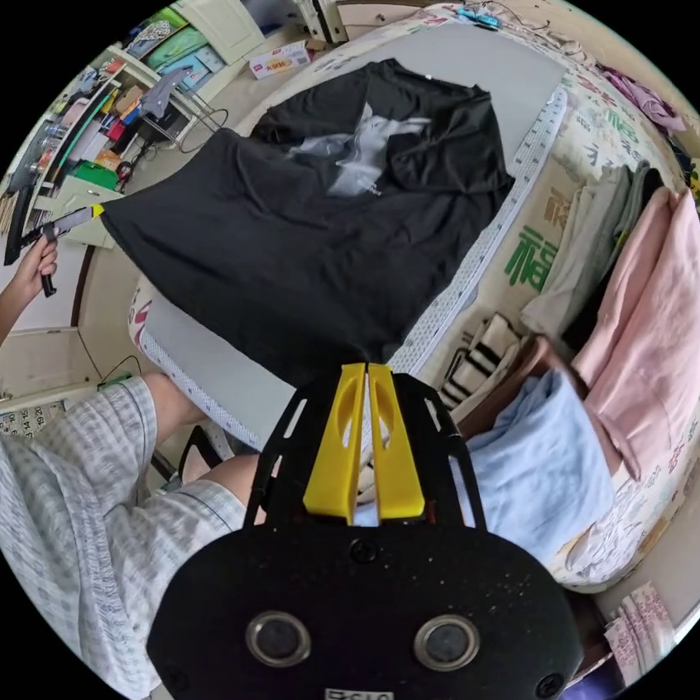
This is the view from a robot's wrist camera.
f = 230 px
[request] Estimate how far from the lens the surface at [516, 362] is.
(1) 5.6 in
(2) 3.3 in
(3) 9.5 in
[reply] 3
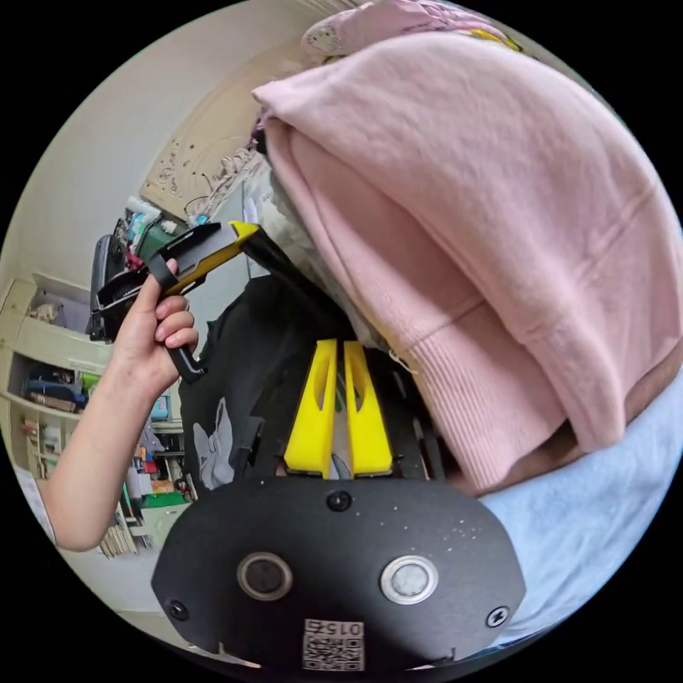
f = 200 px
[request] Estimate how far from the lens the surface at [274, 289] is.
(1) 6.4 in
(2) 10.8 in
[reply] 2
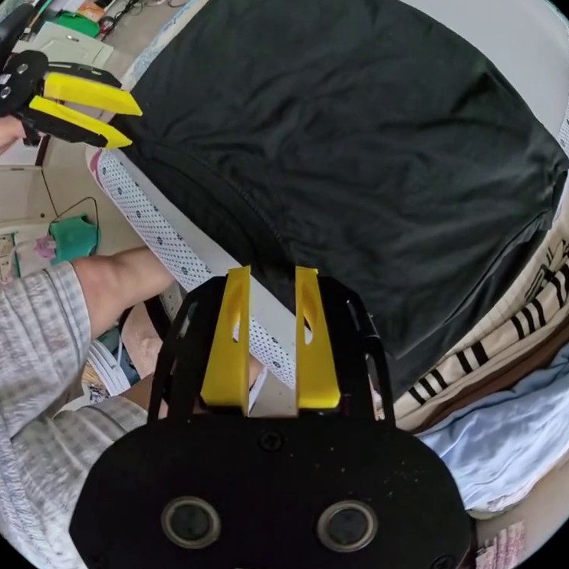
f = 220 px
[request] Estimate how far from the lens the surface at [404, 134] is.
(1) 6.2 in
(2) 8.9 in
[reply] 1
